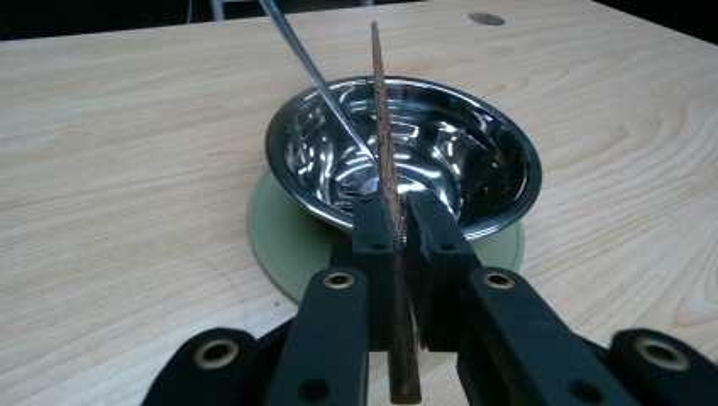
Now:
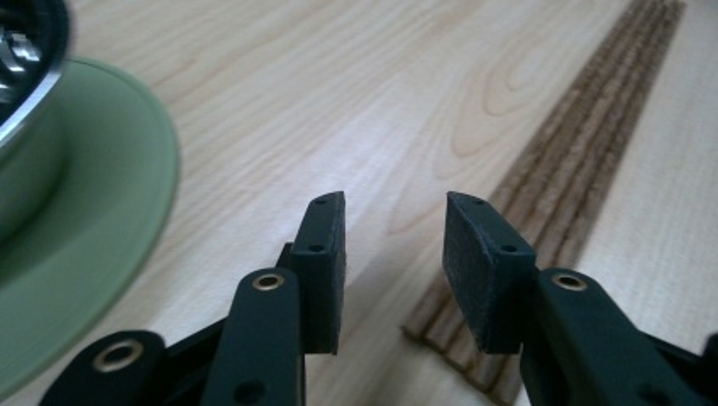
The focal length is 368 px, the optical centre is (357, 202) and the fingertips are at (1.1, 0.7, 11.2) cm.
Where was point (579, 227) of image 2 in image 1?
out of view
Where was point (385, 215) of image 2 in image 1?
[670, 311]
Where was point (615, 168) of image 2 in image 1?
out of view
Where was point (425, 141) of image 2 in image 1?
[694, 271]
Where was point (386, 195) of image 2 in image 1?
[669, 299]
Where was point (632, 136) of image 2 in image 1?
out of view
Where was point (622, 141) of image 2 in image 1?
out of view
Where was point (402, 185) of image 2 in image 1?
[680, 296]
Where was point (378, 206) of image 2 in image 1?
[664, 303]
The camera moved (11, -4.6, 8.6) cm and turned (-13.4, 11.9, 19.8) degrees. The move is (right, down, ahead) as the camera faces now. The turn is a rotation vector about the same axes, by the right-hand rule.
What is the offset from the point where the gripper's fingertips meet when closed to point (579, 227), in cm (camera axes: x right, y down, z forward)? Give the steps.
Match in image 1: out of view, so can't triangulate
Estimated depth ≈ 12.8 cm
Right of the camera = (x - centre x) * depth / focal length = (579 - 357) * 12.8 / 368 = 7.7 cm
Down from the camera = (y - centre y) * depth / focal length = (227 - 202) * 12.8 / 368 = 0.9 cm
Offset = (right, down, depth) - fingertips = (7.7, 0.9, 12.8) - (1.1, 0.7, 11.2) = (6.6, 0.2, 1.6) cm
Between the fingers? no
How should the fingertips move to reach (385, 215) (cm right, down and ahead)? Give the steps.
Match in image 1: (670, 311)
Lens distortion: small
Corrected for the turn = (670, 311) rotated by (13.4, -11.9, -19.8) degrees = (557, 132)
Parallax in x = 557 - 385 = 172 px
Pixels from centre = 557 - 357 = 200 px
Depth = (focal length * move right - pixels from centre * move ahead) / parallax = (368 * 11 - 200 * 8.6) / 172 = (4048 - 1720) / 172 = 2328 / 172 = 13.5 cm
Right of the camera = (x - centre x) * depth / focal length = (385 - 357) * 13.5 / 368 = 1.0 cm
Down from the camera = (y - centre y) * depth / focal length = (215 - 202) * 13.5 / 368 = 0.5 cm
Offset = (right, down, depth) - fingertips = (1.0, 0.5, 13.5) - (1.1, 0.7, 11.2) = (-0.1, -0.2, 2.3) cm
Between the fingers? no
